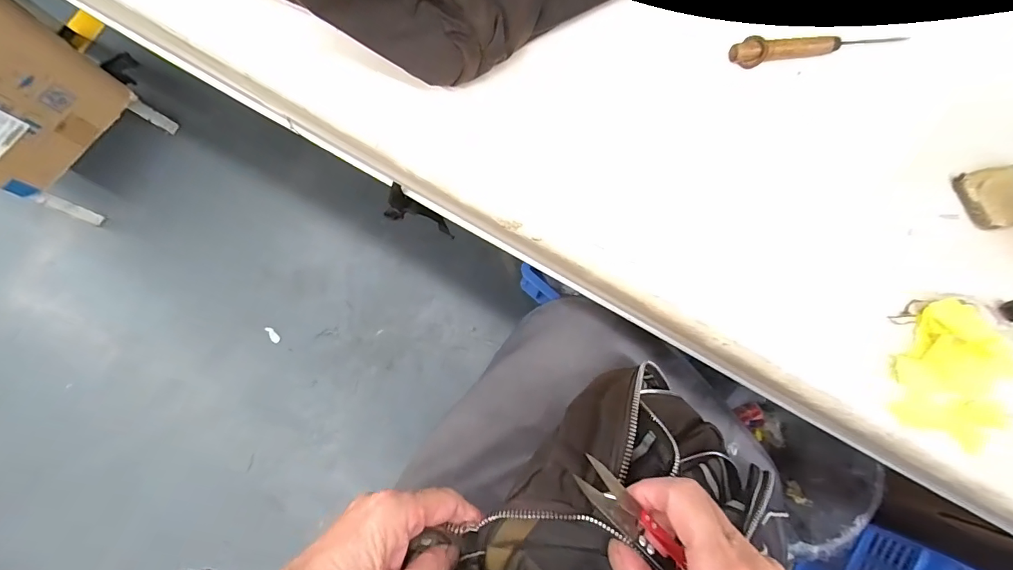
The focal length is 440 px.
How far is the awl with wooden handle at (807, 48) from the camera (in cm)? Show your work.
Endpoints: (741, 67), (908, 37)
Actual span ≈ 11.2 cm
Span in pixels = √((908 - 741)² + (67 - 37)²) = 170 px
Depth = focal length × actual span / span in pixels = 440 × 11.2 / 170 = 29.0 cm
